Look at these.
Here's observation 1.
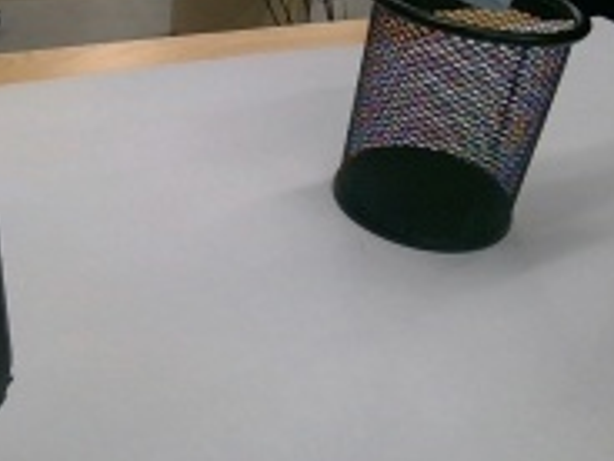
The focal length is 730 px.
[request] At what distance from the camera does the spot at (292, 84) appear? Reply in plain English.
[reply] The depth is 44.0 cm.
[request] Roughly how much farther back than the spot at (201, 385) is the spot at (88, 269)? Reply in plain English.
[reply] The gap is 3.9 cm.
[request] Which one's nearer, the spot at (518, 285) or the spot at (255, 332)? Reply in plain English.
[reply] The spot at (255, 332) sits closer.
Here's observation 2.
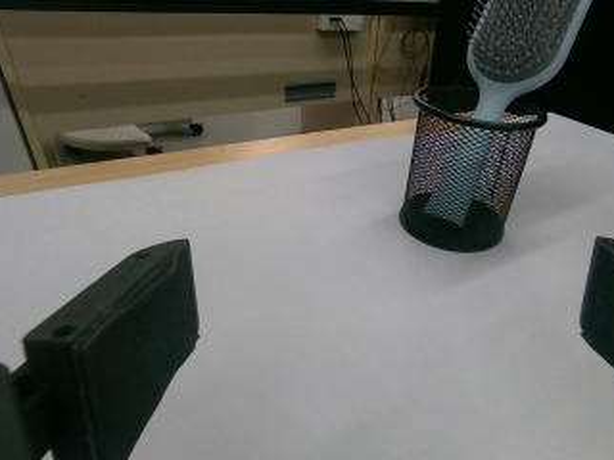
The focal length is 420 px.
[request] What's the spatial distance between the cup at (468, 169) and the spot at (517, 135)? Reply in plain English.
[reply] Approximately 3.5 cm.
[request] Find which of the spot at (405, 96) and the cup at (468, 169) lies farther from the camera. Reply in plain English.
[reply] The spot at (405, 96) is further.
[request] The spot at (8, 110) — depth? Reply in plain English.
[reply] It's 117.3 cm away.
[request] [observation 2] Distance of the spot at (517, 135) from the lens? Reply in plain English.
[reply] About 24.7 cm.
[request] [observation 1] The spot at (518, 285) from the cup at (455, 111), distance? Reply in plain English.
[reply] About 7.6 cm, straight-line.
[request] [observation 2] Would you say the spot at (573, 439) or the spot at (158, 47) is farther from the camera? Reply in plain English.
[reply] The spot at (158, 47), I'd say.
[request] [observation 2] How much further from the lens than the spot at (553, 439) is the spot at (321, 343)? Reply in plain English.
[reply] Looks like 4.8 cm.
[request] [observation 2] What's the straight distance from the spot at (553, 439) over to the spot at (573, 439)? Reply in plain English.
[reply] Approximately 0.9 cm.
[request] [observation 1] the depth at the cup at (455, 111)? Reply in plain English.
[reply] About 27.7 cm from the camera.
